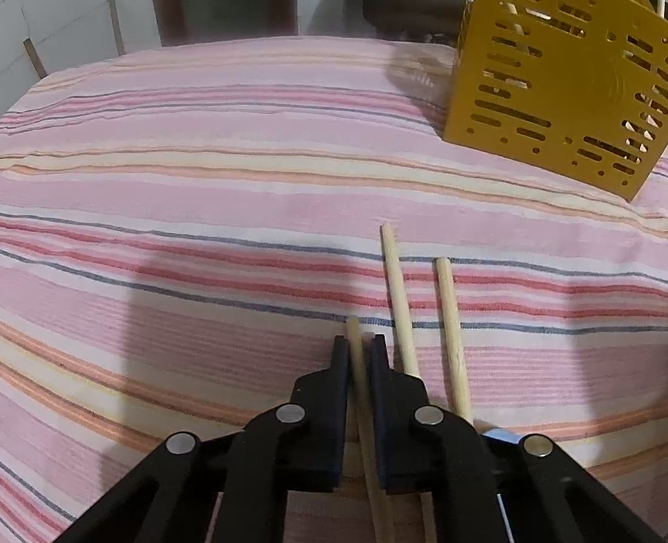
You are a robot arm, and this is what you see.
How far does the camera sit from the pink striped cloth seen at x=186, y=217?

163mm

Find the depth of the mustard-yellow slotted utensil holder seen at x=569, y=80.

141mm

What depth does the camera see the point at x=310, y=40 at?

292mm

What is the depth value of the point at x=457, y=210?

163mm

